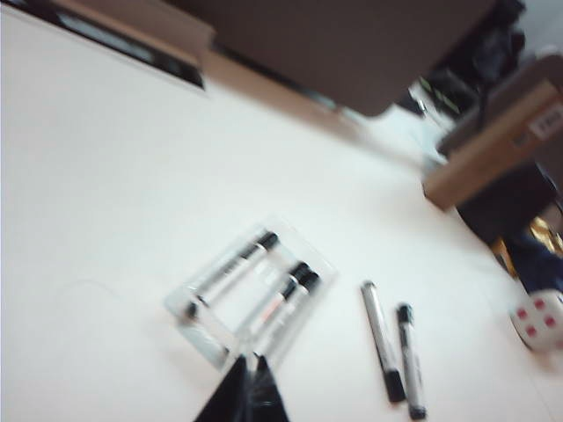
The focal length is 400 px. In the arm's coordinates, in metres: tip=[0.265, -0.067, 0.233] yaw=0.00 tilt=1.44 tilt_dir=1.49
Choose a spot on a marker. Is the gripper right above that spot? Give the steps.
Marker: pixel (396, 393)
Where the gripper would land: below the image
Gap right in the image ~ 0.259 m
Gap up in the image ~ 0.160 m
Image right, in the arm's axes = (cos(yaw), sin(yaw)) = (cos(0.00), sin(0.00)) = (1.000, 0.000)
Image up, in the arm's axes = (-sin(yaw), cos(yaw)) = (0.000, 1.000)
Move = gap right * image right + gap up * image up = 0.259 * (1.000, 0.000) + 0.160 * (0.000, 1.000) = (0.259, 0.160) m
Target = tip + move = (0.265, -0.067) + (0.259, 0.160) = (0.524, 0.093) m
Distance to move = sqrt(0.259**2 + 0.160**2) = 0.304 m
Lined up (within 0.02 m)? 0.304 >= 0.02, so no
